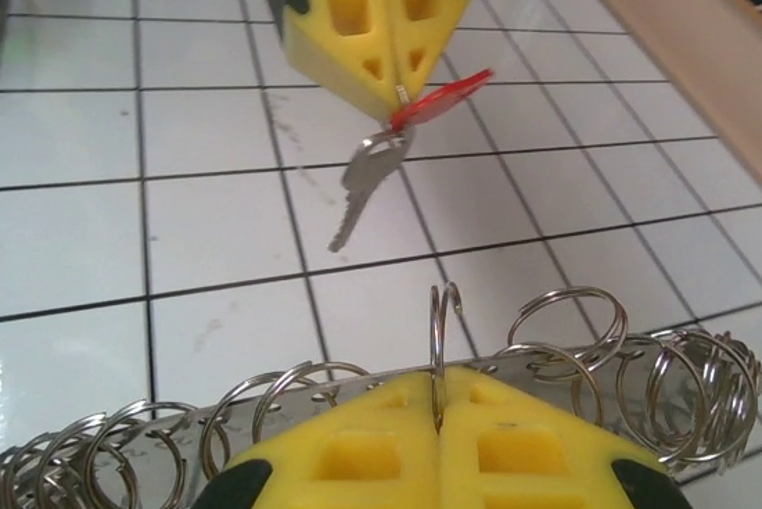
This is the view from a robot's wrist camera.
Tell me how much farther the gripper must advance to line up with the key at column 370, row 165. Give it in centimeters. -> 7.7 centimeters in the pointing direction.
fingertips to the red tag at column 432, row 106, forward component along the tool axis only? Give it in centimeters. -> About 7.5 centimeters.
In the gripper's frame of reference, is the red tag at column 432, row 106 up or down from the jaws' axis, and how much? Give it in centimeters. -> It's 3.0 centimeters up.
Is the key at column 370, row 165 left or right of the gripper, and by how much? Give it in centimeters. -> Around 1.9 centimeters to the left.
